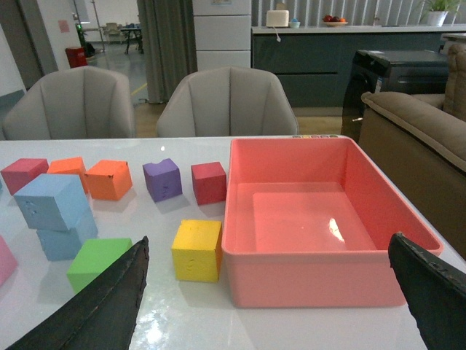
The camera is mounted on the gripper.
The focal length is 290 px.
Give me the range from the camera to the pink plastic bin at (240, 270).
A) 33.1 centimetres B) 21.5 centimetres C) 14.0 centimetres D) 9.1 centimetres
A) 33.1 centimetres
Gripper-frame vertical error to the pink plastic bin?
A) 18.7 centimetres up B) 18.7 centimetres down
B) 18.7 centimetres down
